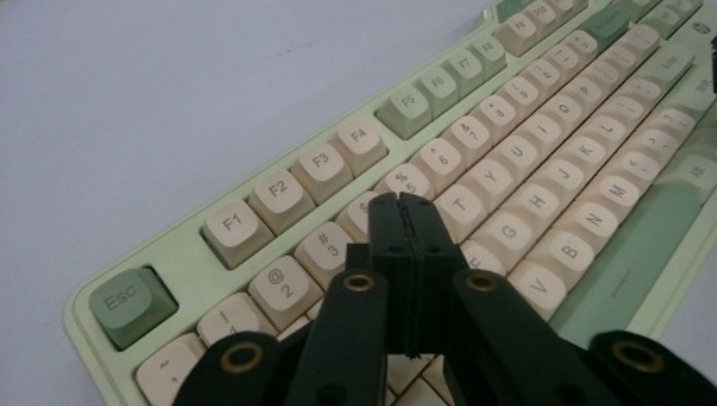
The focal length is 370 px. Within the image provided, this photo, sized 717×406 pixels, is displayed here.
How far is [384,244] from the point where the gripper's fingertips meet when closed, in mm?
35

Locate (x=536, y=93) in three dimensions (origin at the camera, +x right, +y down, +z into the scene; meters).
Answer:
(0.081, -0.049, 0.163)

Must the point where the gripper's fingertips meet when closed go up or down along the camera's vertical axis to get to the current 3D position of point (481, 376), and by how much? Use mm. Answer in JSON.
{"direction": "down", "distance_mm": 22}

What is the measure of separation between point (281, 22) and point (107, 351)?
215mm

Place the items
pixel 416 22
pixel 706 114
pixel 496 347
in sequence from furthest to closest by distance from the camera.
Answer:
pixel 416 22 → pixel 706 114 → pixel 496 347

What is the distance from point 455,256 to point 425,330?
1.7cm

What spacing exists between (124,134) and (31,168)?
0.04 meters

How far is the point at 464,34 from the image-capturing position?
0.24m

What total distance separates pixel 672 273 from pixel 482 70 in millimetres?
109

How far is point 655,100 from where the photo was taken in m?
0.17

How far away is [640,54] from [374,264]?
0.20m

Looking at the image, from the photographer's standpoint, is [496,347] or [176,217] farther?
[176,217]

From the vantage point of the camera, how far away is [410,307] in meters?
0.07

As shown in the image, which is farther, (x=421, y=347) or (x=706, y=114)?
(x=706, y=114)

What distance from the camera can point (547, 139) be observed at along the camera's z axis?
15.2 cm

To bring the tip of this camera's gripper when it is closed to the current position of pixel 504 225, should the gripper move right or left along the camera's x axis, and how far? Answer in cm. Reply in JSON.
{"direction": "right", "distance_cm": 4.2}

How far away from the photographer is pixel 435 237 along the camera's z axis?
79 mm

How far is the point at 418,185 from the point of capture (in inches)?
5.26

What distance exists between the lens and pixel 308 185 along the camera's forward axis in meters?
0.13

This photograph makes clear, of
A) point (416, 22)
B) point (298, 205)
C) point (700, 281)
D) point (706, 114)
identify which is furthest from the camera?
point (416, 22)

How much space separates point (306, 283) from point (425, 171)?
0.06 meters

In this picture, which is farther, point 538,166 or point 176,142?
point 176,142

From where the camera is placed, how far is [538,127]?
15.5cm

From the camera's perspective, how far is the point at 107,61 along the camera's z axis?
218mm

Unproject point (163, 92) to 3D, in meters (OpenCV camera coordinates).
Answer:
(-0.109, -0.062, 0.205)

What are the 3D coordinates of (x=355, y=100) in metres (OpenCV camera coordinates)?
(0.000, -0.057, 0.204)

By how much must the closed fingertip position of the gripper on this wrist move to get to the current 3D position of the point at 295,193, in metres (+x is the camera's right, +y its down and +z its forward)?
(-0.032, -0.010, 0.013)
